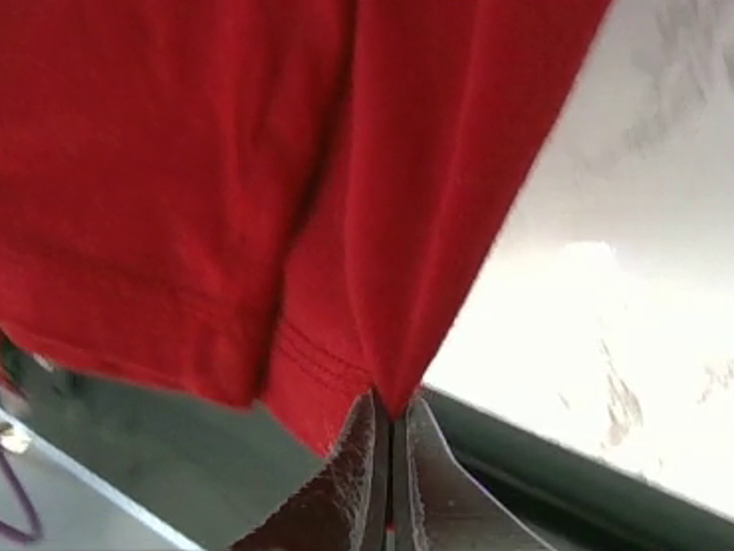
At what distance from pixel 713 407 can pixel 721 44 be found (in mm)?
110

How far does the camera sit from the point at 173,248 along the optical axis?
22.2 cm

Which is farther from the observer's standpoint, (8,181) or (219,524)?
(219,524)

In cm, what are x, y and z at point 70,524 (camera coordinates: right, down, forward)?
(-19.4, 16.3, 50.9)

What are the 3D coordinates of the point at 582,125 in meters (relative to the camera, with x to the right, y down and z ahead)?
(0.069, -0.048, 0.246)

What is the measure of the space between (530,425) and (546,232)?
0.07 meters

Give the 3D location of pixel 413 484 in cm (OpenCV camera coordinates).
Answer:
(0.6, 2.7, 9.8)

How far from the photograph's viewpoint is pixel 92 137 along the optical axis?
22.3 cm

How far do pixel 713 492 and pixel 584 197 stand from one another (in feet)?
0.35

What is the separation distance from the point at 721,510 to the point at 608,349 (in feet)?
0.21

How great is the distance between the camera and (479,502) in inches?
3.60

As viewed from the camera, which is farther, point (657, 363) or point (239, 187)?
point (657, 363)

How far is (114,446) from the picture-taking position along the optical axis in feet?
1.48

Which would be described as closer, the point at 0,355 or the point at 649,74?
the point at 649,74

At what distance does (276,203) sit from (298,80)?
0.04 metres

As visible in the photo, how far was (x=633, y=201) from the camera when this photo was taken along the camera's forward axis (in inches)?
9.48

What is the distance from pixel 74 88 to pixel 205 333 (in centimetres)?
7.8

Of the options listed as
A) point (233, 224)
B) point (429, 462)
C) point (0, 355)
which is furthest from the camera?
point (0, 355)

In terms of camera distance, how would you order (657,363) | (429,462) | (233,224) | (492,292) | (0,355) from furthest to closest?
(0,355) > (492,292) > (657,363) > (233,224) > (429,462)

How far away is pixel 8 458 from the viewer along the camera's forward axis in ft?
1.77

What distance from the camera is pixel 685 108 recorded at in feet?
0.74

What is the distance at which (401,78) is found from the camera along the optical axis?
20.3 centimetres

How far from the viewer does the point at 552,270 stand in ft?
0.86
